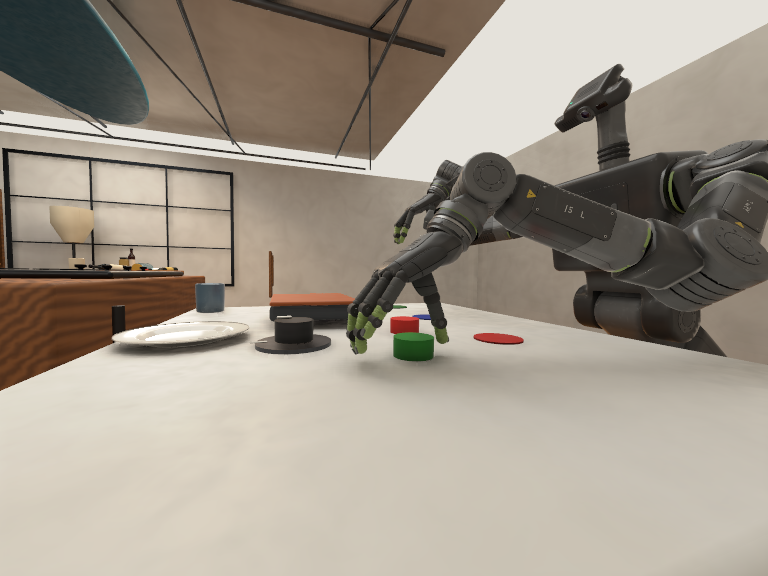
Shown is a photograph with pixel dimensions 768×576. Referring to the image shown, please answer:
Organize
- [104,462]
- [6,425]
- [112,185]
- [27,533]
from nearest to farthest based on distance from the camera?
[27,533] → [104,462] → [6,425] → [112,185]

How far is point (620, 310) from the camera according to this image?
777 millimetres

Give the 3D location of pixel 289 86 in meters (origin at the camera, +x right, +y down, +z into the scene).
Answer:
(-1.178, -2.513, 3.792)

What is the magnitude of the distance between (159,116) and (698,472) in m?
6.256

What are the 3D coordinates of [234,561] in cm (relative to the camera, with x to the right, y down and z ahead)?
(-5.6, 10.3, 11.5)

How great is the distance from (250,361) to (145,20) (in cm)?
409.8

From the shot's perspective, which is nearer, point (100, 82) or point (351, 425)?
point (351, 425)

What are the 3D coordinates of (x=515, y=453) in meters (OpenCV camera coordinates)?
(0.081, 0.101, 0.186)

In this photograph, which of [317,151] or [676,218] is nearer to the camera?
[676,218]

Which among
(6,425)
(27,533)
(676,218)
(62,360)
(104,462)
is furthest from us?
(62,360)

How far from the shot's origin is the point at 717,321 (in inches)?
125.22

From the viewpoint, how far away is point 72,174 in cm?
466.7

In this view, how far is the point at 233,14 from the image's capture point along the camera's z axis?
2.741 metres

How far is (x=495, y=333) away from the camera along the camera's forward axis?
552mm

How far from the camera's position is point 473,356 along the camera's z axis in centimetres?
40.6

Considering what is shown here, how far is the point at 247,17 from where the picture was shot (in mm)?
2772

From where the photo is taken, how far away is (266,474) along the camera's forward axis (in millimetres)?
164

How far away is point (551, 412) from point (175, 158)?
253.94 inches

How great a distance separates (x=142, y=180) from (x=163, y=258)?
1286mm

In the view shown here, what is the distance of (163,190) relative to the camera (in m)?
5.049

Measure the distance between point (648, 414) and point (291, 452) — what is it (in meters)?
0.272

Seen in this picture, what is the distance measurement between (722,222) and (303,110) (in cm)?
492.6

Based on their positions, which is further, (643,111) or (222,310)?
(643,111)
